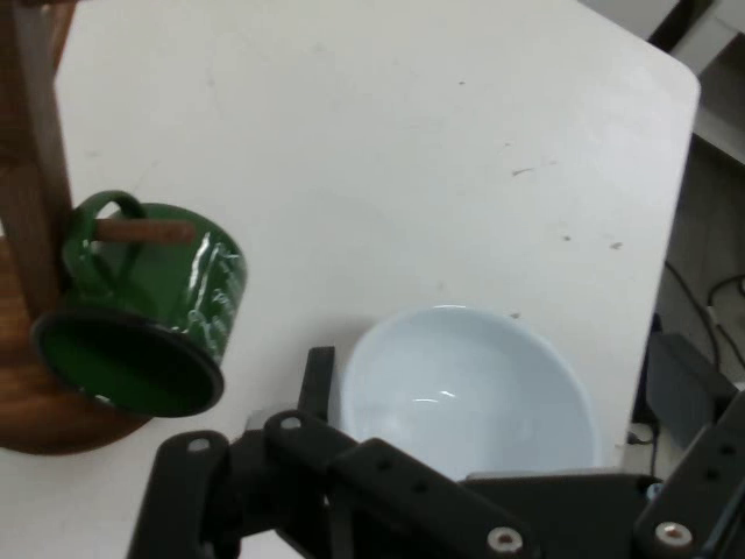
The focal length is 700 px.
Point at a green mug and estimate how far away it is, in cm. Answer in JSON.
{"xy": [143, 325], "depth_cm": 30.9}
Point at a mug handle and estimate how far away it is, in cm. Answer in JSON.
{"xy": [78, 256], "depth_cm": 30.0}
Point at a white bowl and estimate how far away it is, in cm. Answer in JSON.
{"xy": [456, 384], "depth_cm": 43.7}
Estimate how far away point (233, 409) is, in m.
0.441
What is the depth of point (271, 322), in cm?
47.7
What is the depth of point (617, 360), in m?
0.563
